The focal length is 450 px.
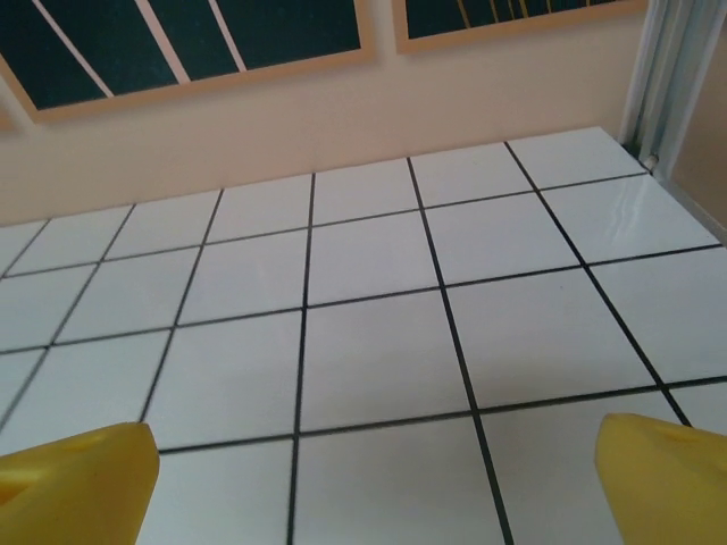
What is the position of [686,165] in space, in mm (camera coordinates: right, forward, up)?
(304, 417, 105)

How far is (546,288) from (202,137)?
13.75 inches

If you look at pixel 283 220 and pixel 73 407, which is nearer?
pixel 73 407

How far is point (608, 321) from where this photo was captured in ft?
0.901

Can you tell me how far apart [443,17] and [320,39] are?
0.108 meters

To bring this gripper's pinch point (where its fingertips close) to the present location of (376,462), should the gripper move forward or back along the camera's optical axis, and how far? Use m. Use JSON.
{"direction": "forward", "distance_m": 0.140}

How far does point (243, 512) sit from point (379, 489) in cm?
7.0

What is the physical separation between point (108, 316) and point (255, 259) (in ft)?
0.404

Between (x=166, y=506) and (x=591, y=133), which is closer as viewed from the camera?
(x=166, y=506)

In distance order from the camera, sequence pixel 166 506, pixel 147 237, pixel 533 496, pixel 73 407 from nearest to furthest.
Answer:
pixel 533 496, pixel 166 506, pixel 73 407, pixel 147 237

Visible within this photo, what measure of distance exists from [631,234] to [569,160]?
11.5 centimetres

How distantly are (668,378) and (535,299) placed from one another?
0.086 meters

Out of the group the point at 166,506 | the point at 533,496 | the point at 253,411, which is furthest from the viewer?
the point at 253,411

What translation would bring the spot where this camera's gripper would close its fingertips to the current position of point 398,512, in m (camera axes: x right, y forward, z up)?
(0.015, 0.120, -0.078)

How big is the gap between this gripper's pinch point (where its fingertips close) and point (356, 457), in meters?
0.156

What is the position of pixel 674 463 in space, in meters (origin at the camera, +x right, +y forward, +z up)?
(0.049, 0.070, -0.029)

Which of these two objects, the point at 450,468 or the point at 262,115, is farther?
the point at 262,115

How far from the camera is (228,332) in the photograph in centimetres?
32.1

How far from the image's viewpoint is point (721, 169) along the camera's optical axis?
0.375 metres

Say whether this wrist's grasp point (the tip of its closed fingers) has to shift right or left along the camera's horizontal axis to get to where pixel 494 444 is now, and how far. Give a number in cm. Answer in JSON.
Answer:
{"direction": "right", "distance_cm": 6.6}

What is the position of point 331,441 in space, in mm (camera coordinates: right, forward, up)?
(-18, 246, -90)

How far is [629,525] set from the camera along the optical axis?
8.1 cm

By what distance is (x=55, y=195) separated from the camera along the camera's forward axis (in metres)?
0.478

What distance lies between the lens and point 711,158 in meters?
0.386

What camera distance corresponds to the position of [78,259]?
423 mm

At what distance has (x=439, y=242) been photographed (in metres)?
0.357

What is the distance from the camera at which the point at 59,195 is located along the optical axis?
0.478 metres
